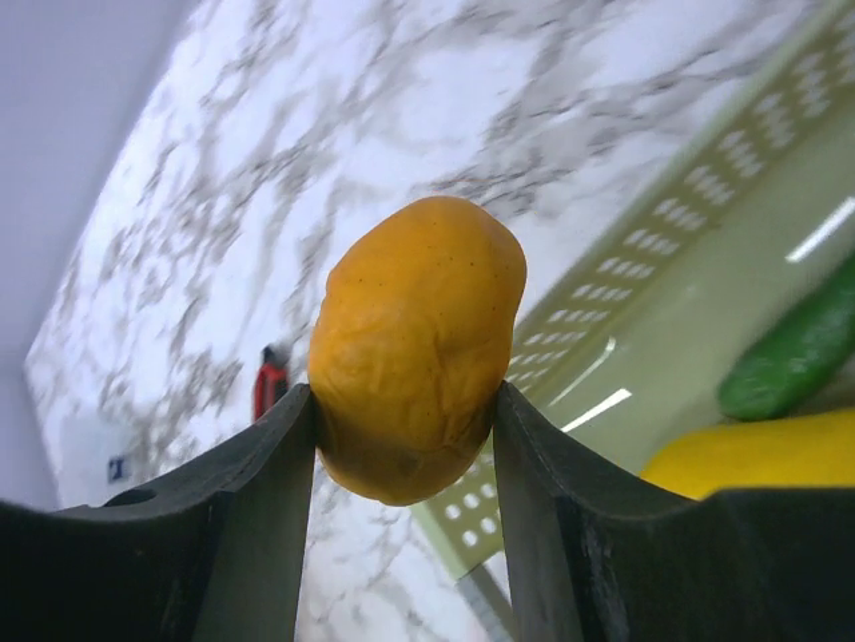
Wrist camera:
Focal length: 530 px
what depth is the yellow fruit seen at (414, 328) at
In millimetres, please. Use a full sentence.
The picture puts the yellow fruit seen at (414, 328) at a depth of 119 millimetres.
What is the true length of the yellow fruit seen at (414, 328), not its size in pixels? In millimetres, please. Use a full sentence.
At full length, the yellow fruit seen at (414, 328) measures close to 79 millimetres.
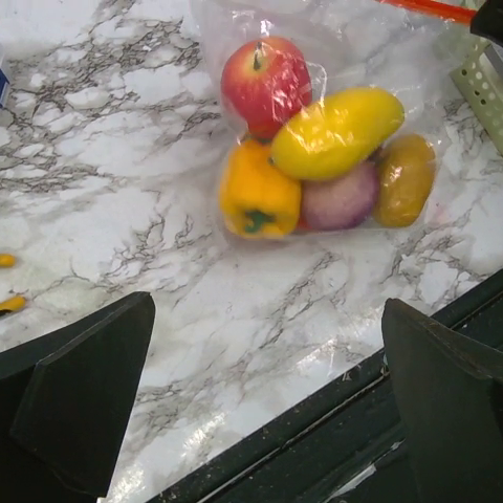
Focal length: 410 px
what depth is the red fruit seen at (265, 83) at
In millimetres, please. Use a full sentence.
The picture puts the red fruit seen at (265, 83) at a depth of 321 millimetres.
